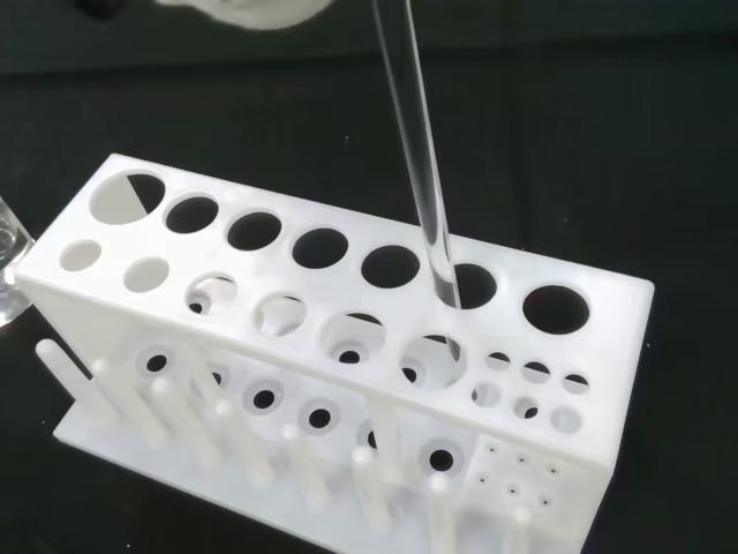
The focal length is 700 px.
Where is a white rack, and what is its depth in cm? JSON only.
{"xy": [347, 381], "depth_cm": 22.7}
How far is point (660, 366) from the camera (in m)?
0.318
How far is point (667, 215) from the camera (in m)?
0.369
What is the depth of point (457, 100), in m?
0.440
